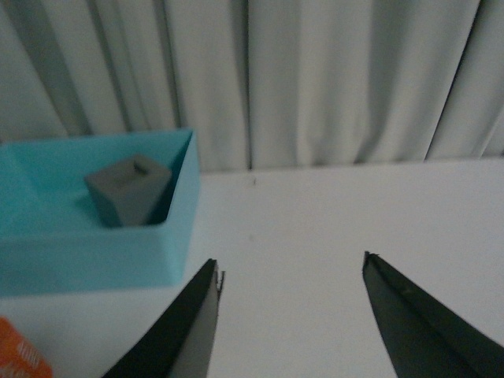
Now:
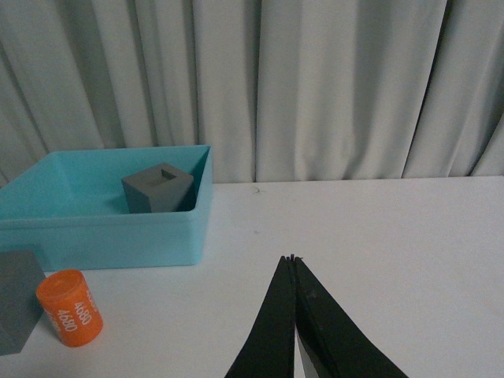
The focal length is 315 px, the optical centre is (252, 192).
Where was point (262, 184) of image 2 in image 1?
[259, 173]
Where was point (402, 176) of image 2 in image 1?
[427, 157]
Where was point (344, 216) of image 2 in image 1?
[359, 212]
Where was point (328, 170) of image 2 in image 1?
[338, 152]
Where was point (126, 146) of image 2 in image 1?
[93, 131]
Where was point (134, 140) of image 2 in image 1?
[102, 125]
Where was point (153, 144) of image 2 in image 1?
[126, 129]
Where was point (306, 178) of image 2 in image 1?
[312, 162]
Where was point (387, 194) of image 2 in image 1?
[409, 181]
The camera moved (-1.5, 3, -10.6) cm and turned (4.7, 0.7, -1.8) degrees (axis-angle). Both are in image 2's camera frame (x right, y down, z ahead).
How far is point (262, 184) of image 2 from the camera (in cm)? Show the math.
Match in image 1: (259, 173)
Lens distortion: small
With the camera's turn undone = (259, 173) rotated by (-4.7, -0.7, 1.8) degrees = (255, 199)
Parallax in y = 199 - 184 = 15 px
Pixels from centre = 199 - 192 = 7 px
Depth = (focal length · move down - pixels from centre · move ahead) / parallax = (315 · 3 - 7 · (-10.6)) / 15 = (945 - (-74.2)) / 15 = 1019.2 / 15 = 67.9 cm
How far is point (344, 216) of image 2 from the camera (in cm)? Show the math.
Match in image 1: (359, 212)
Lens distortion: small
With the camera's turn undone = (359, 212) rotated by (-4.7, -0.7, 1.8) degrees = (355, 241)
Parallax in y = 241 - 216 = 25 px
Pixels from centre = 241 - 192 = 49 px
Depth = (focal length · move down - pixels from centre · move ahead) / parallax = (315 · 3 - 49 · (-10.6)) / 25 = (945 - (-519.4)) / 25 = 1464.4 / 25 = 58.6 cm
